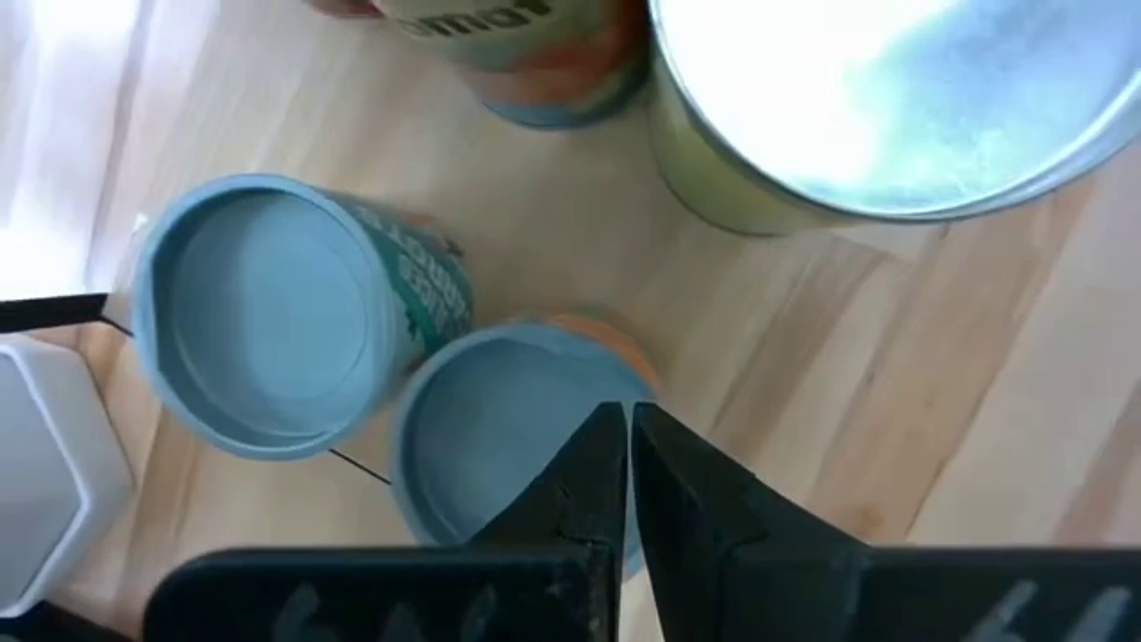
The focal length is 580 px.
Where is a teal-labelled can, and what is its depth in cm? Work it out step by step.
Position in the image: (303, 286)
Opposite edges: (190, 193), (381, 402)
Span in the image = sqrt((381 - 190)**2 + (402 - 193)**2) = 283 px
True span ~ 6.5 cm
Depth = focal length * true span / span in the image = 580 * 6.5 / 283 = 13.3 cm
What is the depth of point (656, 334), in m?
0.23
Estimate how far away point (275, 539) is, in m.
0.27
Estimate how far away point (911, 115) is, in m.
0.08
